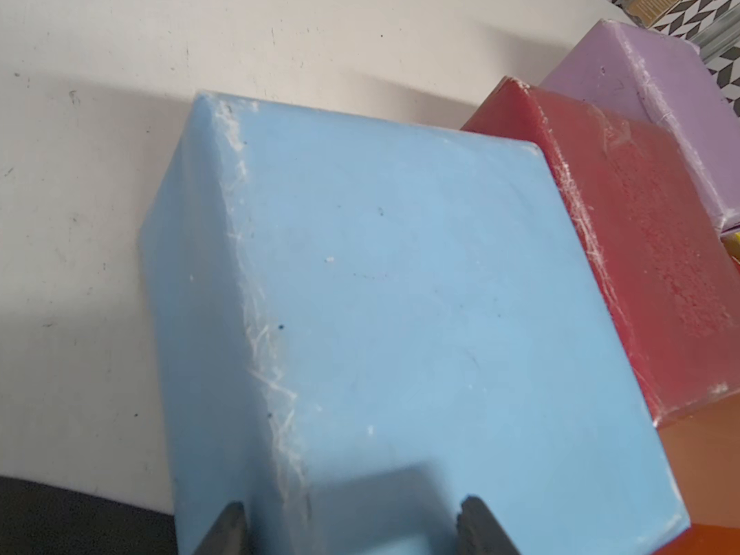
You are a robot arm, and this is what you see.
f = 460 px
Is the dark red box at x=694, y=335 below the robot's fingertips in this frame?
No.
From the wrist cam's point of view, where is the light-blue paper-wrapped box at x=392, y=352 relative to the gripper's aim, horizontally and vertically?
Right 0.019 m and up 0.014 m.
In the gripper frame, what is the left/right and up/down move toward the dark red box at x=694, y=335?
Right 0.159 m and down 0.033 m.
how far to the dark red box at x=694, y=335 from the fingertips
Roughly 0.188 m.
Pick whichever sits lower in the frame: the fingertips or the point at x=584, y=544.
The point at x=584, y=544.
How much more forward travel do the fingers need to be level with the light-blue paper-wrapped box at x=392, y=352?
Roughly 0.027 m.
